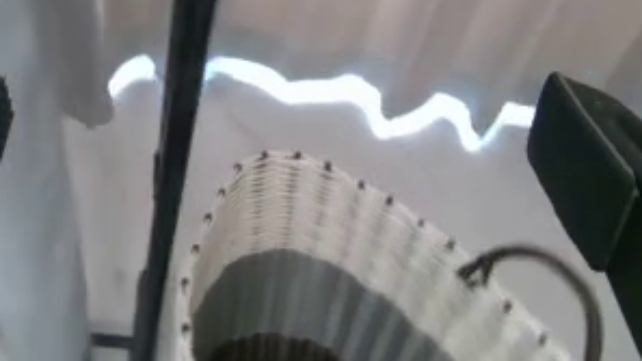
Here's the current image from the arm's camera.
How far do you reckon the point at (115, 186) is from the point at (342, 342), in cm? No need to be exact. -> 53 centimeters
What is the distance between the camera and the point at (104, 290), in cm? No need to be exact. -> 109 centimeters
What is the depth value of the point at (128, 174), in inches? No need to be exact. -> 49 inches
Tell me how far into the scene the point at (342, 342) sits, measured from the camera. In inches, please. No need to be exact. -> 36 inches
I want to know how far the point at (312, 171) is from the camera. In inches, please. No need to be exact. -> 29 inches
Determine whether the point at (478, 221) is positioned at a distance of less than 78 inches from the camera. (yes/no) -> yes
